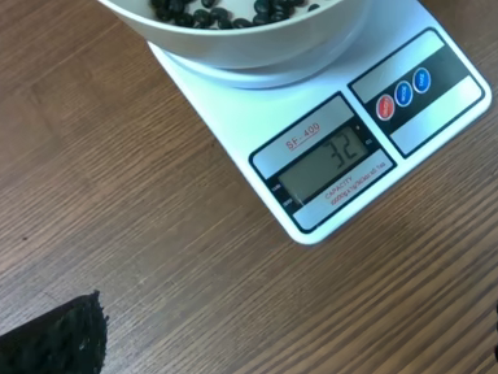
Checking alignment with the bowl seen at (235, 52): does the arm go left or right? left
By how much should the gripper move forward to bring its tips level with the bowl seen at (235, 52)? approx. 11.8 cm
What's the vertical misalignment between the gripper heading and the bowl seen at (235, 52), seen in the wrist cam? 3.8 cm up
